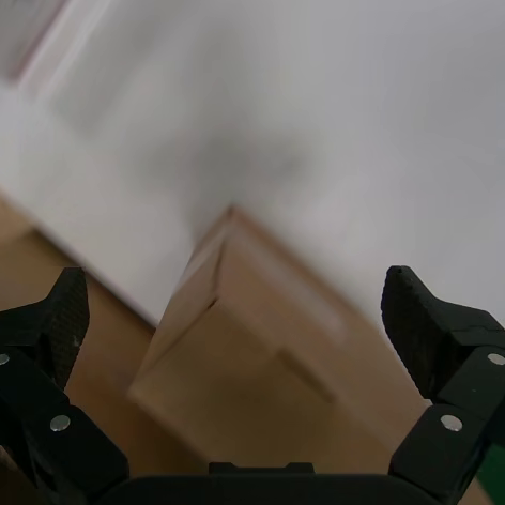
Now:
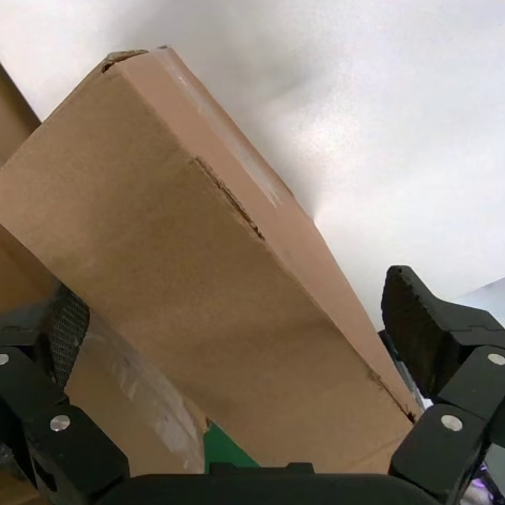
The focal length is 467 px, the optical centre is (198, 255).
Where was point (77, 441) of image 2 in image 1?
on the gripper
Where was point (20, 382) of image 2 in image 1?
on the gripper
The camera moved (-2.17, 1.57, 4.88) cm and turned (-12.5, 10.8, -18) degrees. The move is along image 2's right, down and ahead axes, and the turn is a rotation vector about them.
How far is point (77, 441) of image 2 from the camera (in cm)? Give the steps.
In image 1: it moves with the camera, so can't triangulate
Estimated depth ≈ 8.2 cm
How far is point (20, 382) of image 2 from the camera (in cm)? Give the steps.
In image 1: it moves with the camera, so can't triangulate
Estimated depth ≈ 9.8 cm
